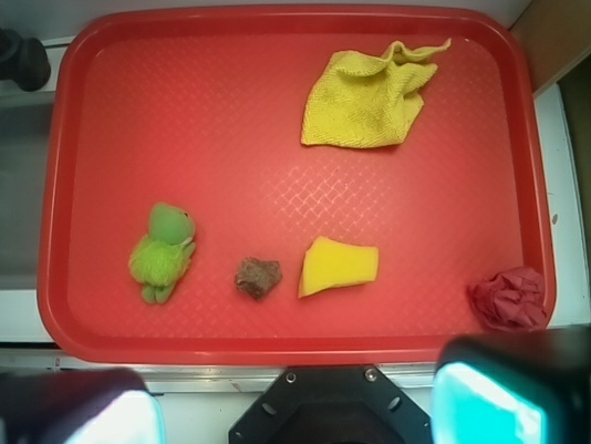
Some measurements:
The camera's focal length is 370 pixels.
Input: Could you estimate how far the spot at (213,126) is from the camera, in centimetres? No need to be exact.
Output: I'd say 33 cm.
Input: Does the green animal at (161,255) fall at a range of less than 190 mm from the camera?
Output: No.
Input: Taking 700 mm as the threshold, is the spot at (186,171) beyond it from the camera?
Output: No.
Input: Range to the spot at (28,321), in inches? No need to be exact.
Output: 12 in, roughly.
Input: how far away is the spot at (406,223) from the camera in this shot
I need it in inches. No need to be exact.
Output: Estimated at 12 in.
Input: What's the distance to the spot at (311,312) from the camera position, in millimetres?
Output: Around 298 mm.
